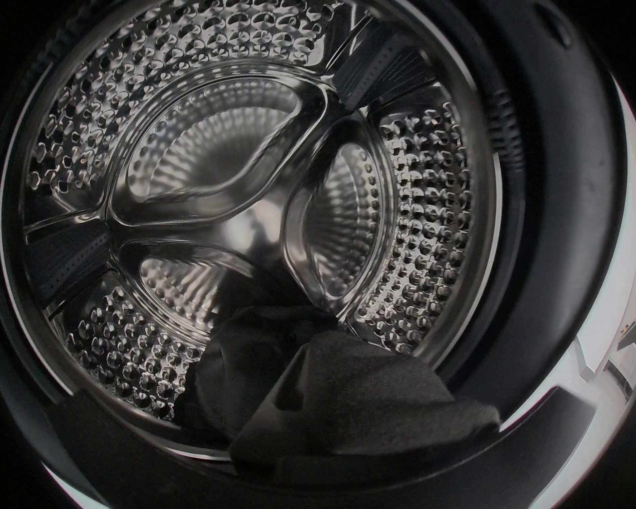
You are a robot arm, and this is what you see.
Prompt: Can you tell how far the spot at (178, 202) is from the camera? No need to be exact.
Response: Depth: 18 cm.

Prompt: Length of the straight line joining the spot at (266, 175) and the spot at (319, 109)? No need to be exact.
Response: Roughly 13 cm in a straight line.

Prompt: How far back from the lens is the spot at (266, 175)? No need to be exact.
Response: That's 21 cm.

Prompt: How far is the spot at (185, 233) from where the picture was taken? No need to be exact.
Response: About 19 cm.

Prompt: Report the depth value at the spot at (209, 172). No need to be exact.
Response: 19 cm, roughly.

